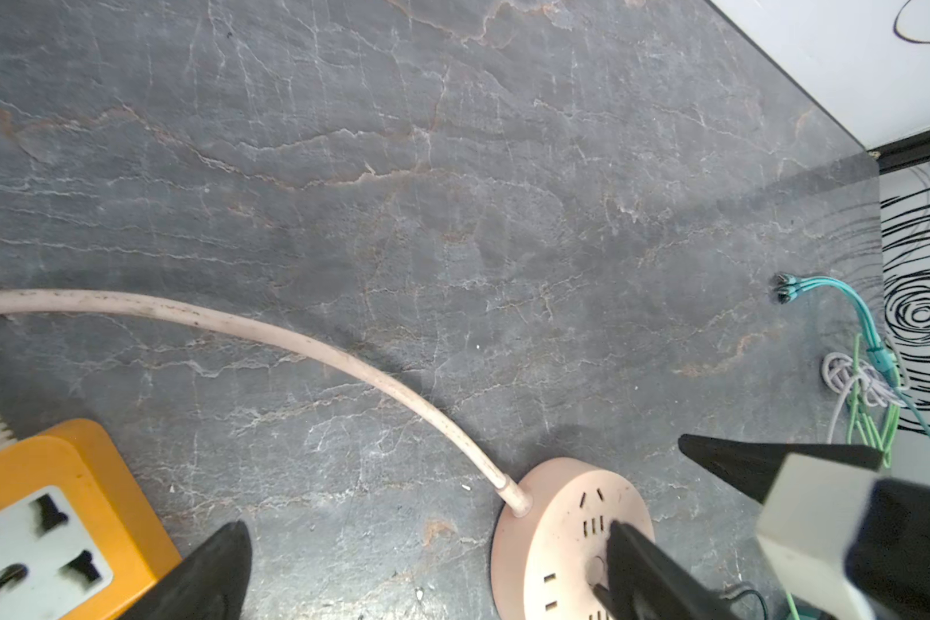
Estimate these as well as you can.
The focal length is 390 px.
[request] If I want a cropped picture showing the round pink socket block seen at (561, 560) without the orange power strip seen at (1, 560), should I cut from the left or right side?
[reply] left
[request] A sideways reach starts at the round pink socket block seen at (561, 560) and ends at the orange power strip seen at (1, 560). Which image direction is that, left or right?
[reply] left
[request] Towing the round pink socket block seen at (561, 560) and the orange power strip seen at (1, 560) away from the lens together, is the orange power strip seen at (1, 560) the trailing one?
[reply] yes
